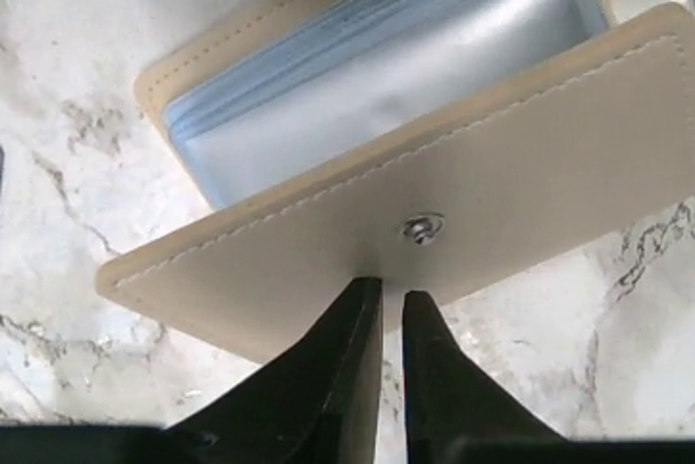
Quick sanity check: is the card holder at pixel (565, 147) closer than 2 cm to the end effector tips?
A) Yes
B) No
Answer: B)
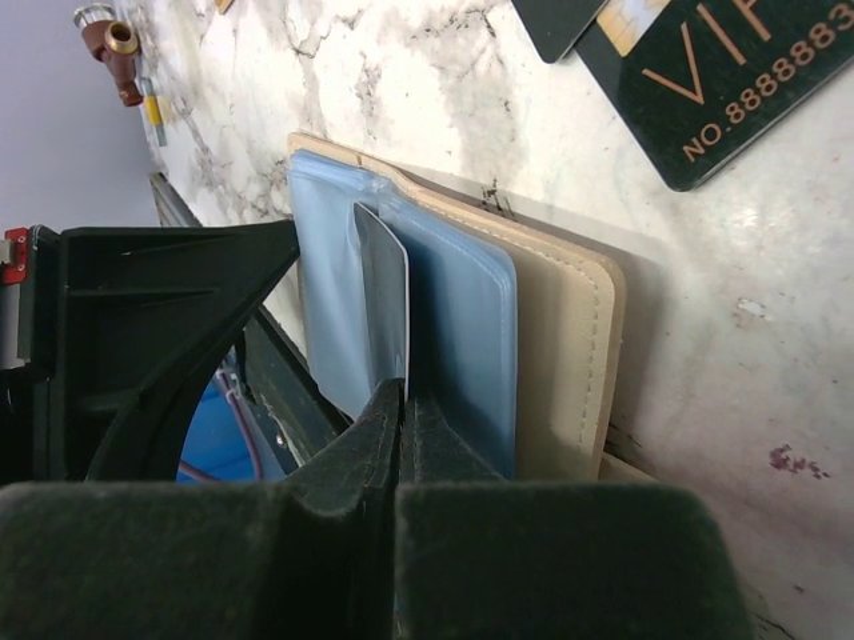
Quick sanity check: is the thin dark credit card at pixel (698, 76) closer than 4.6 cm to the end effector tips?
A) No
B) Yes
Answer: A)
